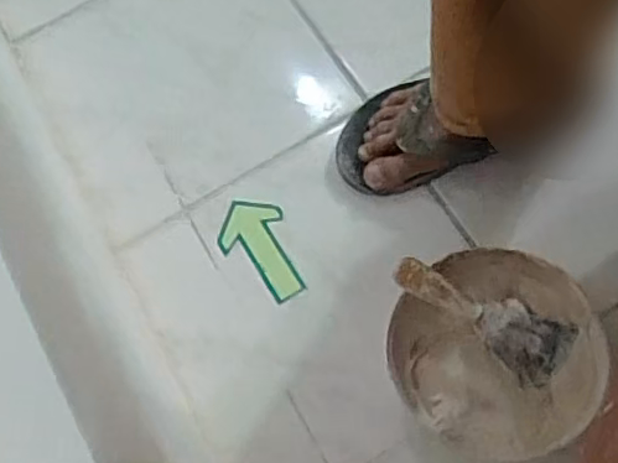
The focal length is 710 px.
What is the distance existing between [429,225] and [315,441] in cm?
22.3

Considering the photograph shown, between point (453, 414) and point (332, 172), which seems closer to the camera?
point (453, 414)

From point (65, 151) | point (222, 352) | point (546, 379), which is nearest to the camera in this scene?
point (546, 379)

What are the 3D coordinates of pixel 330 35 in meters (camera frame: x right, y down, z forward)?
(0.023, -0.216, 0.787)

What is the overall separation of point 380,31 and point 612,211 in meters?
0.32

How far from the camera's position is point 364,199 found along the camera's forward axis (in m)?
0.69

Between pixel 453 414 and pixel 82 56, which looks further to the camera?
pixel 82 56

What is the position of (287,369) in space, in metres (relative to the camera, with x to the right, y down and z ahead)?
(-0.019, 0.125, 0.648)

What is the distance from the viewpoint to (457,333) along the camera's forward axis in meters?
0.62

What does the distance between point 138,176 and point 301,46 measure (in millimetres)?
226

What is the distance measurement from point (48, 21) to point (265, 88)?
28.5 centimetres

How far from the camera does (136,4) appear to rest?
2.662 feet

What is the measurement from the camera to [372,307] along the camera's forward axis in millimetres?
654

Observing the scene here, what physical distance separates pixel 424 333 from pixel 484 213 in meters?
0.13

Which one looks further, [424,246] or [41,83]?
[41,83]

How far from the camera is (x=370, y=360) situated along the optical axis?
63.9 centimetres

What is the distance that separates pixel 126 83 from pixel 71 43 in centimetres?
9.0

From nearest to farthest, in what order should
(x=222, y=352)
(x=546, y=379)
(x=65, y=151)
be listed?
(x=546, y=379)
(x=222, y=352)
(x=65, y=151)

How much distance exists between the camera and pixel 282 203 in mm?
703

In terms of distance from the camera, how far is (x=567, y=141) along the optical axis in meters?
0.62

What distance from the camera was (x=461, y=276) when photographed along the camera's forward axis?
61.8 cm

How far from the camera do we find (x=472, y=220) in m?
0.66

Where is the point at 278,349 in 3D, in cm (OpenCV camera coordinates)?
(-2.8, 10.8, 65.5)
